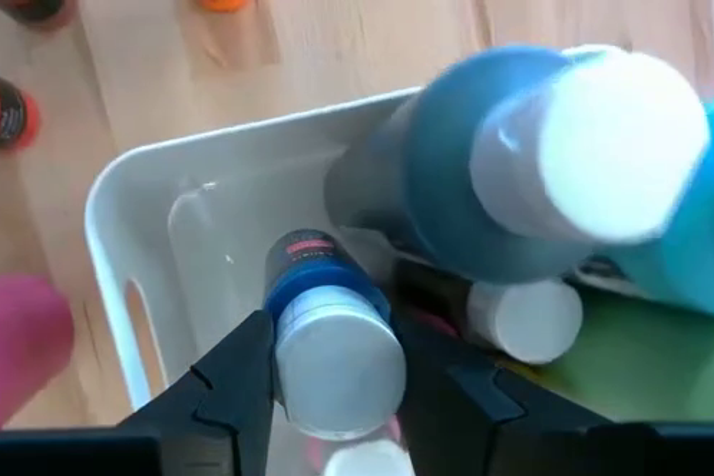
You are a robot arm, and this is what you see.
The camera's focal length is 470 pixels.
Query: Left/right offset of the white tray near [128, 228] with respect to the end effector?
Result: My estimate is 7.3 cm left.
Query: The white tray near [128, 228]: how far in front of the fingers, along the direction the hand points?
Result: Looks like 6.7 cm.
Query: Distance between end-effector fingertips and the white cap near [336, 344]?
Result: It's 2.1 cm.
